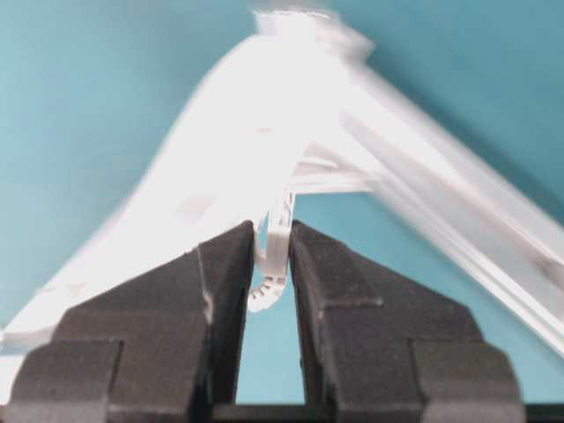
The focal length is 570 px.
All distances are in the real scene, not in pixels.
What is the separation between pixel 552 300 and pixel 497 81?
0.279ft

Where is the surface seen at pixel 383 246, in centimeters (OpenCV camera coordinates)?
(4.2, 1.1, 22.9)

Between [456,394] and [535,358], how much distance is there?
0.176m

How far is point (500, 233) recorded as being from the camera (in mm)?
218

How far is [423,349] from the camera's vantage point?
0.079m

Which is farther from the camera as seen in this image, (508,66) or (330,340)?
(508,66)

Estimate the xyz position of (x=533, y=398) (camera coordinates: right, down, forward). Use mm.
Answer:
(101, 71, 226)

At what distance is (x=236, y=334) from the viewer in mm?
126

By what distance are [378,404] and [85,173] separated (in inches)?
6.97

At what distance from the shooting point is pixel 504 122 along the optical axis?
0.216 meters

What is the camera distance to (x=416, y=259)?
230mm

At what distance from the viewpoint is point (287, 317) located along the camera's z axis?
237mm

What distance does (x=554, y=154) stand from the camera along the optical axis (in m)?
0.216

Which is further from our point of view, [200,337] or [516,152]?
[516,152]

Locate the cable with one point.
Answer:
[275, 250]

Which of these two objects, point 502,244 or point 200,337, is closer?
point 200,337

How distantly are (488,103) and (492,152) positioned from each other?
0.061ft

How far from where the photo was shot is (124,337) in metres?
0.081
